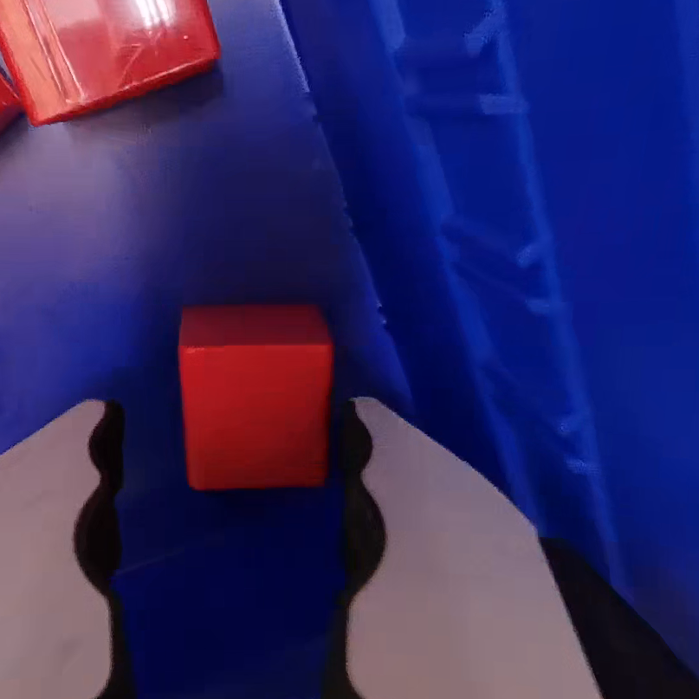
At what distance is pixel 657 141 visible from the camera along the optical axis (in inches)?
2.56

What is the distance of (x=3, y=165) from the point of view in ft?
0.45

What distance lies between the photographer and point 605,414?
0.09m

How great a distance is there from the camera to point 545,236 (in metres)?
0.09

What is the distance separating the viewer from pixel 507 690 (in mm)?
70

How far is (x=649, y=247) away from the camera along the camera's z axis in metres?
0.07

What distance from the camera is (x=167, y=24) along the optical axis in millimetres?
110

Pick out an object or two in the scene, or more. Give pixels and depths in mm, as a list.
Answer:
- blue bin (527,84): 78 mm

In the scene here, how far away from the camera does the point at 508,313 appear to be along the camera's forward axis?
0.10 meters
